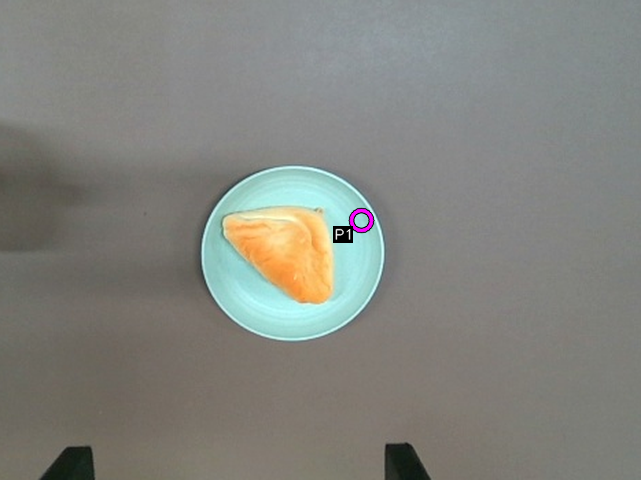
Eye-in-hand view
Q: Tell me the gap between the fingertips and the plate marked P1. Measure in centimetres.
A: ~44.3 centimetres
